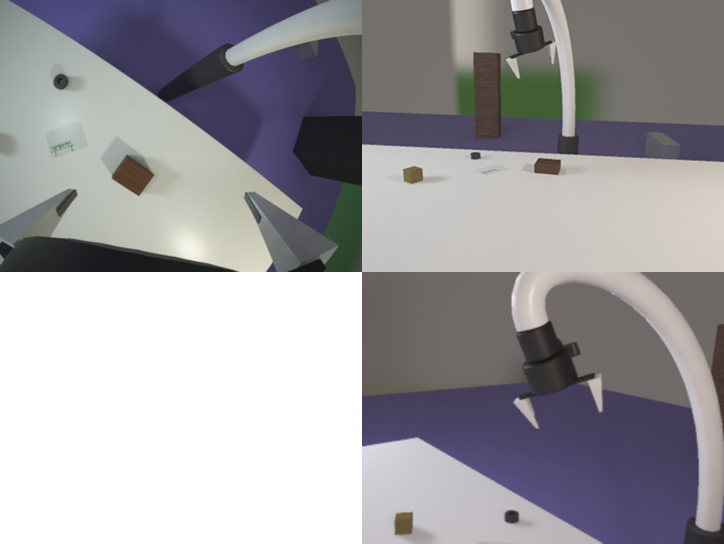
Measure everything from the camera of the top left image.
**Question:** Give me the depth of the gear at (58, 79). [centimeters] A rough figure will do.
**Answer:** 29 cm

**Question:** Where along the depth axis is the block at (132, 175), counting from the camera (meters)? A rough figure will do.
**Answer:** 0.34 m

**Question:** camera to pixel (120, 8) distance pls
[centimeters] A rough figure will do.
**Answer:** 87 cm

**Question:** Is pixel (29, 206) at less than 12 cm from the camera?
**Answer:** no

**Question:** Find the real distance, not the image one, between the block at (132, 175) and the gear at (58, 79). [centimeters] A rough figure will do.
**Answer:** 26 cm

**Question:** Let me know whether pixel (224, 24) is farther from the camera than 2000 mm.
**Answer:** no

